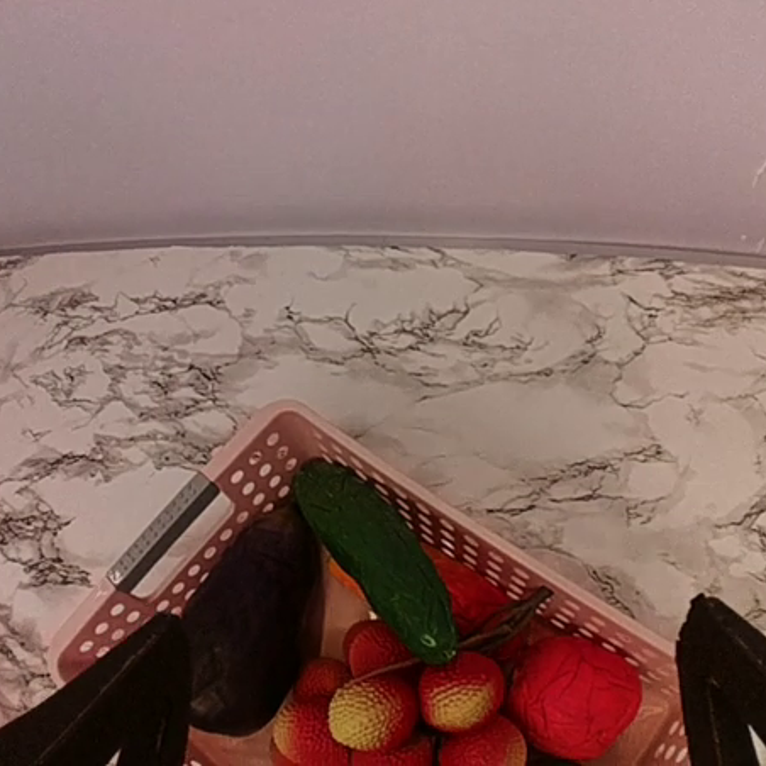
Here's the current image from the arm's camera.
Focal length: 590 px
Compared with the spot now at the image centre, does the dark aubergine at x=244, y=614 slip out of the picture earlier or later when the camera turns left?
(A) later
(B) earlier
(A)
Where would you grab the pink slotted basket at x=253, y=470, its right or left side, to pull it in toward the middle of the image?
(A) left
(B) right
(B)
